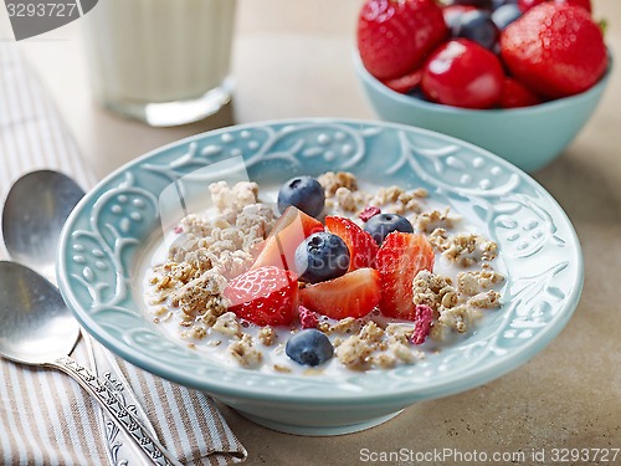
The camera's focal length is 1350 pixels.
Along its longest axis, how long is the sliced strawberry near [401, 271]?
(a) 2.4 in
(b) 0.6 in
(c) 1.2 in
c
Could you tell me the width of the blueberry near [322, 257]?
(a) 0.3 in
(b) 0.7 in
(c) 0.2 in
b
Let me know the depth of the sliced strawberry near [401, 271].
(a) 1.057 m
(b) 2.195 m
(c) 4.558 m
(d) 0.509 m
d
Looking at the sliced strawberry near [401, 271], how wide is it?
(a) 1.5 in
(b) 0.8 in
b
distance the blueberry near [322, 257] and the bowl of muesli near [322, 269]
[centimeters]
0.4 cm
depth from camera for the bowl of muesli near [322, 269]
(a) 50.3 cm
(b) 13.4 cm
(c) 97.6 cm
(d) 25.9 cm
a
